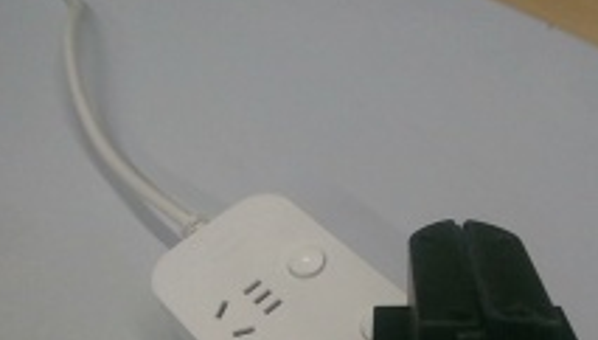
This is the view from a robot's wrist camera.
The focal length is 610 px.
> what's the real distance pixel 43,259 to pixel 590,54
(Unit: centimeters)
Roughly 32.2 cm in a straight line.
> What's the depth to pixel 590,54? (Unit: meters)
Roughly 0.360 m from the viewpoint.
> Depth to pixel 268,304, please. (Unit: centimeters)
Roughly 23.4 cm from the viewpoint.
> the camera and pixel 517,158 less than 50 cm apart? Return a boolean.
true
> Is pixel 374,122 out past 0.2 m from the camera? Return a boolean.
true
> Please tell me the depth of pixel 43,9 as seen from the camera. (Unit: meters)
The depth is 0.454 m.
